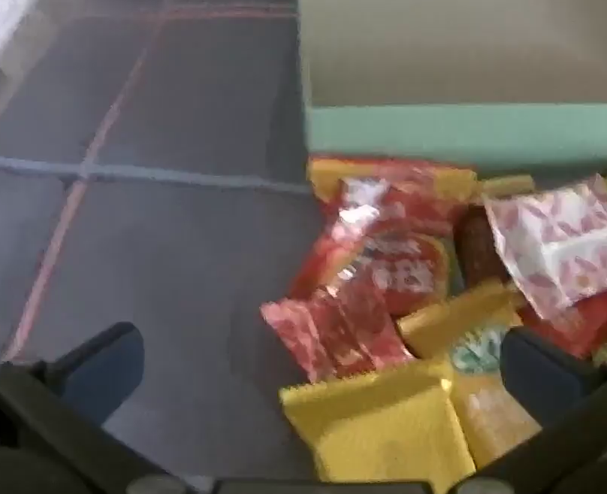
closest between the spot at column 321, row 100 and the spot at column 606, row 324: spot at column 606, row 324
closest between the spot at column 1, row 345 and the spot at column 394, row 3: spot at column 1, row 345
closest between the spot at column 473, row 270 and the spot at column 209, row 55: spot at column 473, row 270
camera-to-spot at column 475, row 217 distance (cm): 26.8
